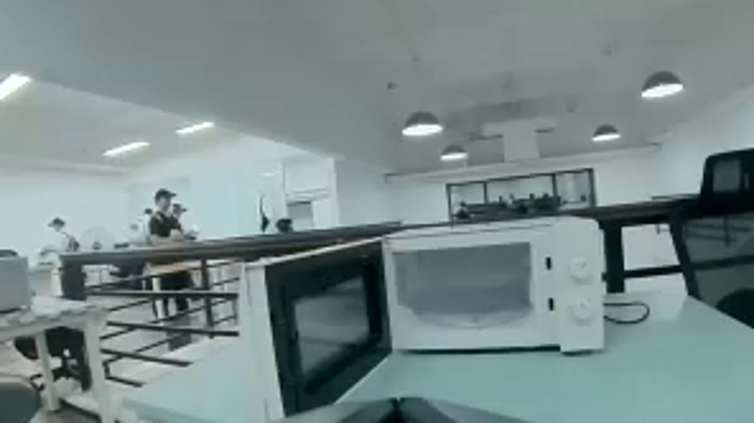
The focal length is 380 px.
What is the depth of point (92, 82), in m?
2.528
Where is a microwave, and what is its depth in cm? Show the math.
Location: (513, 286)
Endpoints: (385, 284), (602, 284)
Apparent size = 602 − 385 = 217 px
Physical size ≈ 45.8 cm
Depth = focal length × physical size ÷ apparent size = 380 × 45.8 ÷ 217 = 80.2 cm
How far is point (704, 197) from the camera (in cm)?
108.4
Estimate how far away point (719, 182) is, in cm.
105.2
